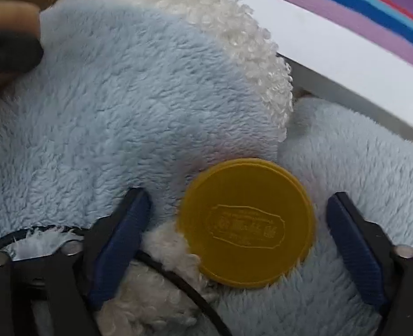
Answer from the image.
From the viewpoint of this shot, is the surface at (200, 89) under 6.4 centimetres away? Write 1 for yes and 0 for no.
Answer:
0
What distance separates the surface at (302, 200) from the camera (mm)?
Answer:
Around 116 millimetres.
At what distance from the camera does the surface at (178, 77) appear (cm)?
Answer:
Around 11.8 centimetres.
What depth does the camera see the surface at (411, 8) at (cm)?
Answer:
Around 19.9 centimetres.
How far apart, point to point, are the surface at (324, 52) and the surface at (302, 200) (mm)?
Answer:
Around 164 millimetres.
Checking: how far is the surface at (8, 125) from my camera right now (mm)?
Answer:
Around 103 millimetres.
